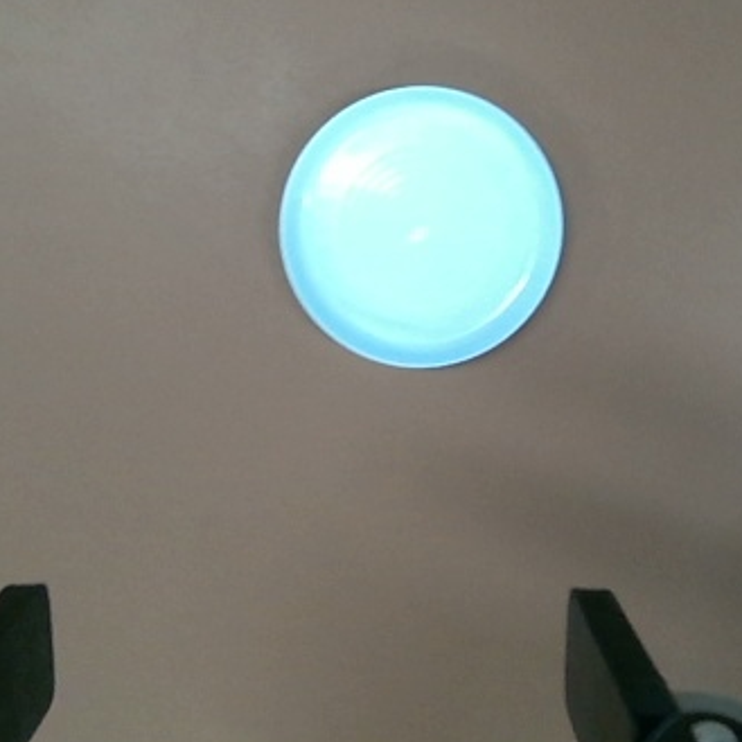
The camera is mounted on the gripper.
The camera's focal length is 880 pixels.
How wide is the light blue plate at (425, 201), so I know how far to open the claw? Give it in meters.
0.19 meters

